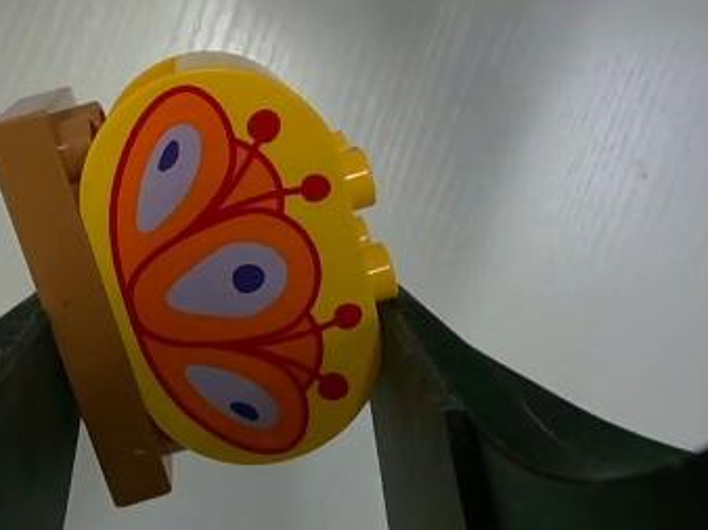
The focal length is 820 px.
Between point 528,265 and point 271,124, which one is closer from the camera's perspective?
point 271,124

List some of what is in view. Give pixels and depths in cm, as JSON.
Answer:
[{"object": "yellow rounded brick", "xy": [237, 262], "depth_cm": 11.7}, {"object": "bare bench", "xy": [591, 114], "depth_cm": 26.5}]

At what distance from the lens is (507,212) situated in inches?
10.39

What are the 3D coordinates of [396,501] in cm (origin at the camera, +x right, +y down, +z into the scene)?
(0.6, 3.4, 12.4)

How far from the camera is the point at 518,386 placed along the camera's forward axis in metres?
0.10

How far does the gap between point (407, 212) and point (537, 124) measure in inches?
1.96

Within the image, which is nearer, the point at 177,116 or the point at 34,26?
the point at 177,116

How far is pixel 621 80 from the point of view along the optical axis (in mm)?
266

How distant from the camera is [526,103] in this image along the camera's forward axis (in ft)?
0.86

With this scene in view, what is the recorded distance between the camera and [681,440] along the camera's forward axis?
0.28 metres

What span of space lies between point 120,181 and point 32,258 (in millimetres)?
17

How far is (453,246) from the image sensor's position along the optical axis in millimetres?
262

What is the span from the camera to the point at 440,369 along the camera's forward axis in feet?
0.33

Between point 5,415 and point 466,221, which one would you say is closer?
point 5,415

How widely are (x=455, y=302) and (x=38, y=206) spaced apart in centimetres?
17.3

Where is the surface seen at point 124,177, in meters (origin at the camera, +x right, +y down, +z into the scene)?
(-0.032, -0.012, 0.111)

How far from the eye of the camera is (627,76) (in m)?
0.27

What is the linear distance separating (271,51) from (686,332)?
6.27 inches
